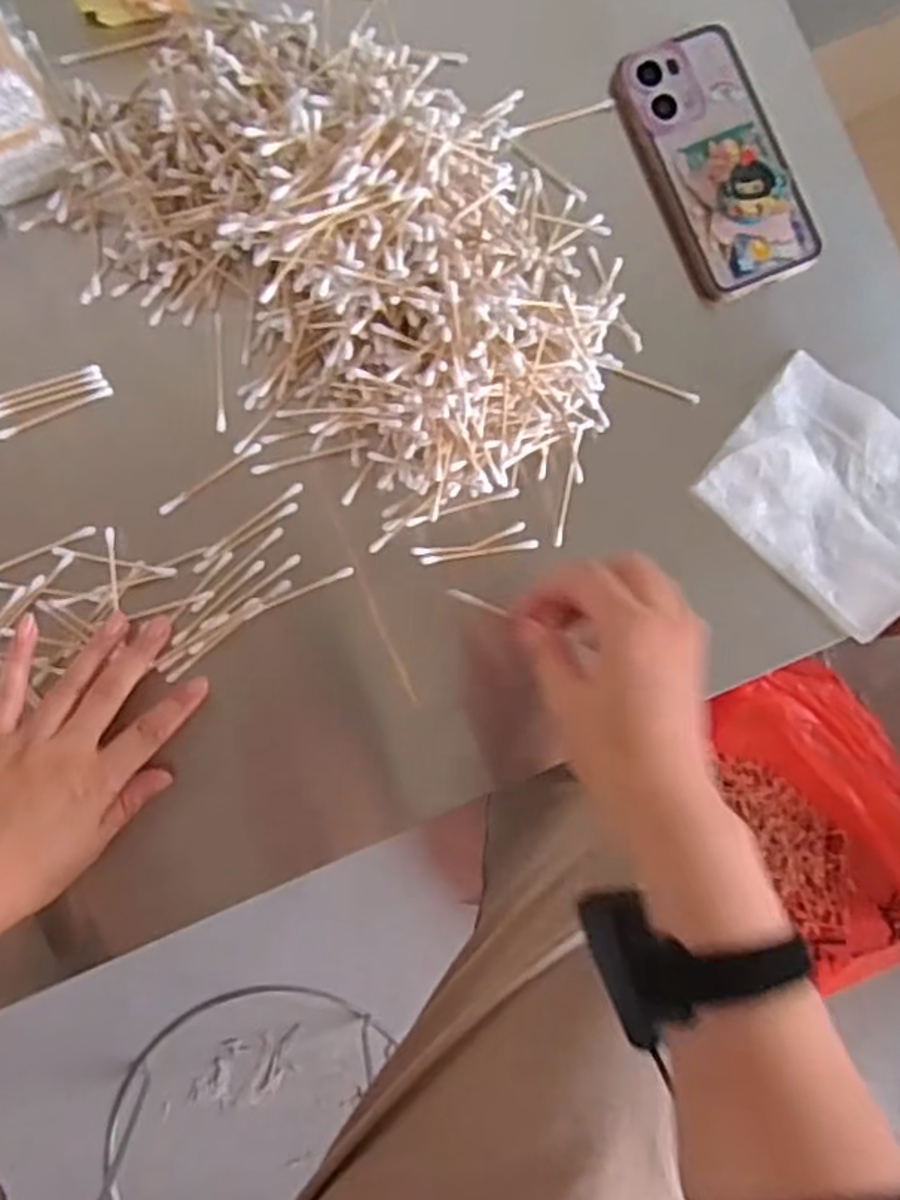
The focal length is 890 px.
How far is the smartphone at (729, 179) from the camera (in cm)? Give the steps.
Edges: (661, 43), (766, 285)
Real size across the line of sight ~ 16.2 cm
Apparent size = sqrt((766 - 661)**2 + (285 - 43)**2) = 264 px
Depth = focal length * real size / apparent size = 890 * 16.2 / 264 = 54.6 cm
